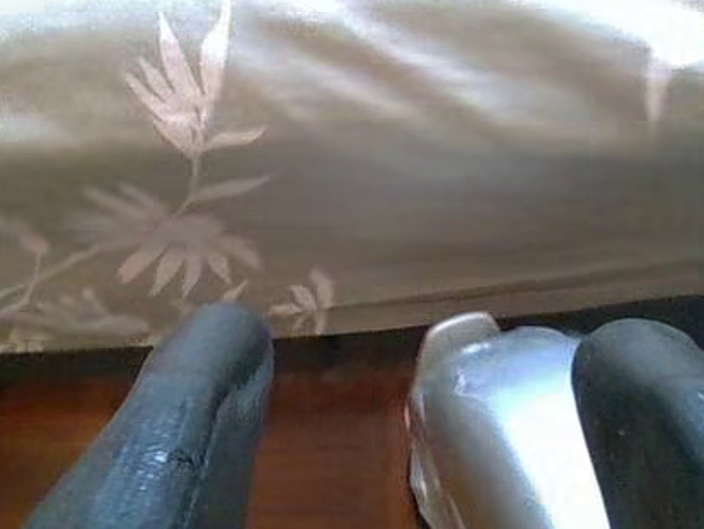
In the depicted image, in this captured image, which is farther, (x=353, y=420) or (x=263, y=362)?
(x=353, y=420)

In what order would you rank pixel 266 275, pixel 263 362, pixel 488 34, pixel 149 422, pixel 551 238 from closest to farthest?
1. pixel 149 422
2. pixel 263 362
3. pixel 488 34
4. pixel 551 238
5. pixel 266 275

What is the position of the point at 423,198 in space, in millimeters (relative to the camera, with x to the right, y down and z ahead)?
(32, -29, 314)

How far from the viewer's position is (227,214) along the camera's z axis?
33.5cm

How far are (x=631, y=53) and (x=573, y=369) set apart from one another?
0.676 feet

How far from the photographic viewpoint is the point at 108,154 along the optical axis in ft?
0.994

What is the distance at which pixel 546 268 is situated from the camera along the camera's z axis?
35.1 centimetres

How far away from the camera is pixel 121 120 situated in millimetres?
295

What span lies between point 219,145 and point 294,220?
0.186 feet

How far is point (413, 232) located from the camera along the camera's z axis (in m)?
0.335

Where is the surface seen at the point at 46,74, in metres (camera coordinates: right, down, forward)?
(-0.126, -0.078, 0.293)

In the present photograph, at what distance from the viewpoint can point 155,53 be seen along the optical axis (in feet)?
0.946

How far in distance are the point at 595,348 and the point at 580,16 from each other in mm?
213

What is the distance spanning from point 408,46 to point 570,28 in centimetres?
6.3

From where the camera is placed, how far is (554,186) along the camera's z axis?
0.985ft

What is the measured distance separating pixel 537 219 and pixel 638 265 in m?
0.067

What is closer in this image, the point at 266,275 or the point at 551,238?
the point at 551,238

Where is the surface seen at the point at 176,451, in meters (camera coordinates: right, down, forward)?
(-0.016, 0.017, 0.062)

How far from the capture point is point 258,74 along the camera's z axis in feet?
0.938

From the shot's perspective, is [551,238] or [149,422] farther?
[551,238]

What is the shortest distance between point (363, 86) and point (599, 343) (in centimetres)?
20.8

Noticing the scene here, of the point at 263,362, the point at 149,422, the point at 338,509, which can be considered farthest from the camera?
the point at 338,509

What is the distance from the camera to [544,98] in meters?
0.277
